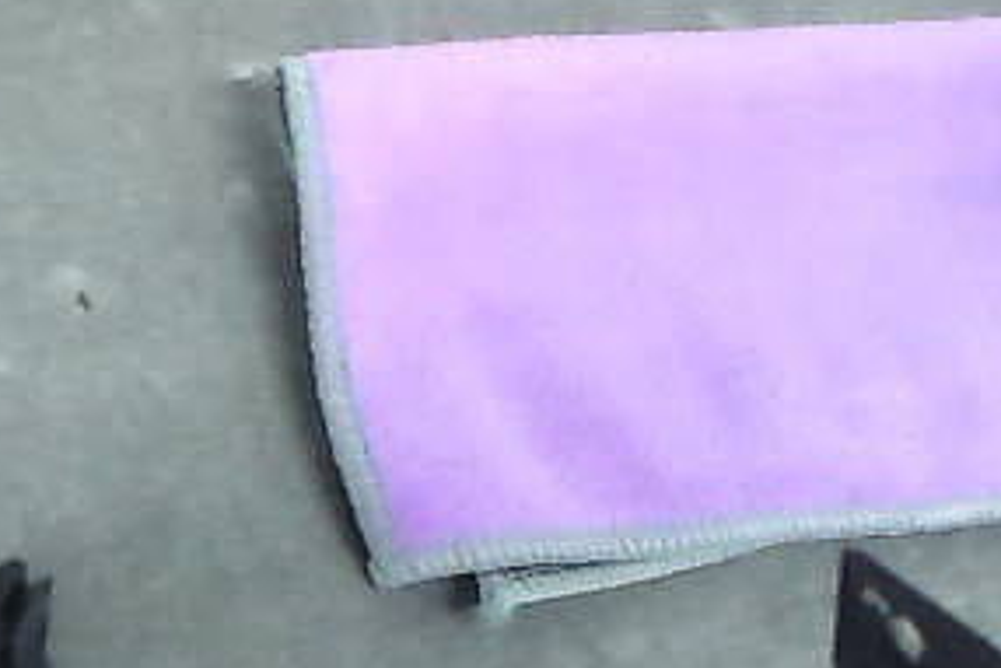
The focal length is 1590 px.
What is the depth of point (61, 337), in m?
0.31
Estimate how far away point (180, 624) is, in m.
0.29
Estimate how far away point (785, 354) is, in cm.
34.8
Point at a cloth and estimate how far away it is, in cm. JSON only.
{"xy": [666, 302], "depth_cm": 34.2}
